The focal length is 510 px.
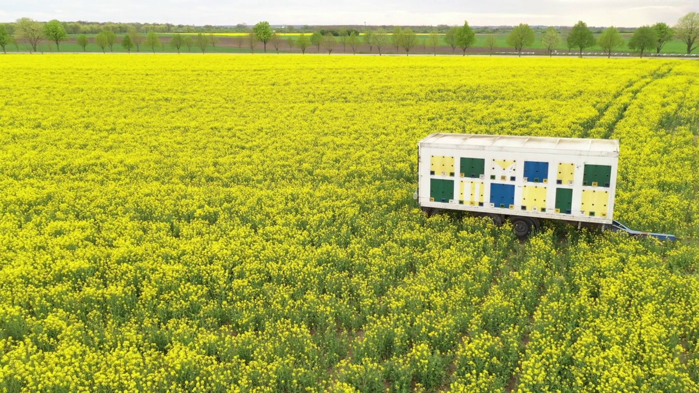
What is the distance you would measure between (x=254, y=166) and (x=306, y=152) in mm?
3403

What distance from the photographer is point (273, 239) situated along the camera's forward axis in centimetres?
1348

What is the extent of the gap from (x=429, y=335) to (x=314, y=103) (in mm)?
29384

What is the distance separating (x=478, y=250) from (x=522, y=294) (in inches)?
90.4

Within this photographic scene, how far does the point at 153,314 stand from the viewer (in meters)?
10.2

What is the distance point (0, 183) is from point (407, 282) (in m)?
16.3

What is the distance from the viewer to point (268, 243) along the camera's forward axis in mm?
13117

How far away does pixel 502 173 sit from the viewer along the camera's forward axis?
13.3m

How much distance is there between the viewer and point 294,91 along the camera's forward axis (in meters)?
41.8

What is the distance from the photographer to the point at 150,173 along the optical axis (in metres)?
20.0

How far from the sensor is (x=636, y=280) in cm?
1067

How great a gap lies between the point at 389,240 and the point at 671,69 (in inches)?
2076

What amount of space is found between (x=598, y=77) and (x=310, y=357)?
145 ft

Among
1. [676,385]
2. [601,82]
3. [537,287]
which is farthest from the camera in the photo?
[601,82]

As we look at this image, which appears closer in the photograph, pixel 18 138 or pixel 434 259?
pixel 434 259

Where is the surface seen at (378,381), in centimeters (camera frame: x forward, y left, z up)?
(811, -45, -294)

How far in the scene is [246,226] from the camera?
562 inches

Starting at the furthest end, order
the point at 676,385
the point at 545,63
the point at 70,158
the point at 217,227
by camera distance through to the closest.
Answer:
the point at 545,63, the point at 70,158, the point at 217,227, the point at 676,385

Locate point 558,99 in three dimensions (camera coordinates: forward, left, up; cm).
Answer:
(3566, -1455, 679)

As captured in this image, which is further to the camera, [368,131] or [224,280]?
[368,131]

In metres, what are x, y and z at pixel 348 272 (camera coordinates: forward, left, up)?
(12.00, 0.02, -1.79)

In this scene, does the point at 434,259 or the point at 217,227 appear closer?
the point at 434,259

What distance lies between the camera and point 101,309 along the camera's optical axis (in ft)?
34.5
